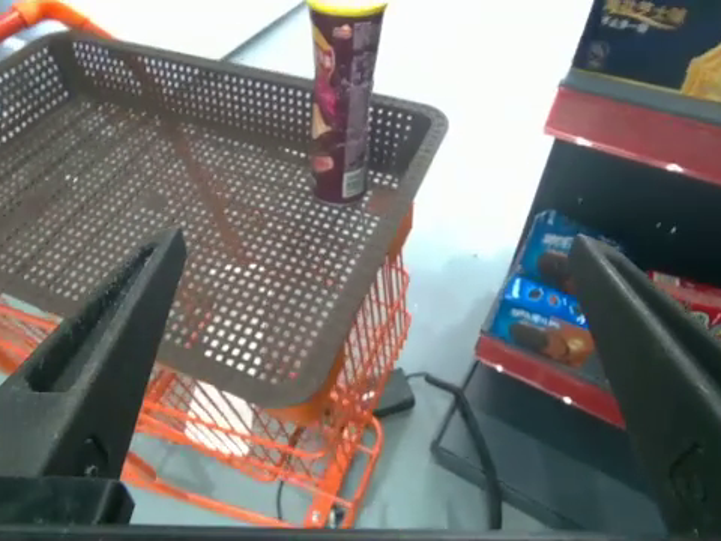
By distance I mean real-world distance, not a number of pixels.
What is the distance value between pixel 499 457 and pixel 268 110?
740mm

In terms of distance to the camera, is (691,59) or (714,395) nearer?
(714,395)

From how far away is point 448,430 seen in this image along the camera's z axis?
0.95 metres

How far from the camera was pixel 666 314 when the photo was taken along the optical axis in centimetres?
10.0

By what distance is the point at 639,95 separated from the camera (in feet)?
1.38

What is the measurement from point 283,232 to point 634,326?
391 millimetres

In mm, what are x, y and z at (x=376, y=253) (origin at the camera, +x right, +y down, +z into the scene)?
(12, -13, 380)

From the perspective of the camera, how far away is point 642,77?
0.42 metres

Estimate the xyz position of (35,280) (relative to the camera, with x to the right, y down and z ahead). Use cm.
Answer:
(-28.8, 0.9, 42.1)

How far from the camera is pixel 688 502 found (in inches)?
3.30

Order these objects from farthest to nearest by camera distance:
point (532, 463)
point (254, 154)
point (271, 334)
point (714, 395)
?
point (532, 463), point (254, 154), point (271, 334), point (714, 395)

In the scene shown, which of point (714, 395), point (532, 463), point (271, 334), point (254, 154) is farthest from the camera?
point (532, 463)

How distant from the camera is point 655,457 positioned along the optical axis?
9.4 cm

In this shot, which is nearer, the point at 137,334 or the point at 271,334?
the point at 137,334

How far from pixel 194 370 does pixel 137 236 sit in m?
0.19

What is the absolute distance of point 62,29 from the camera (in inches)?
23.12

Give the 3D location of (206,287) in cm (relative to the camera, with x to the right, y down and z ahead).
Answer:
(-13.3, 1.5, 42.0)

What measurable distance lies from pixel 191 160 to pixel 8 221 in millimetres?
189

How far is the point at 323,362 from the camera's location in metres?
0.32

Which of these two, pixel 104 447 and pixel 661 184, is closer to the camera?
pixel 104 447

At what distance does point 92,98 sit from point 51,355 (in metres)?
0.63

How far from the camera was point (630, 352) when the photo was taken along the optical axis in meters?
0.10

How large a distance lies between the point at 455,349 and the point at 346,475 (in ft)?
1.30
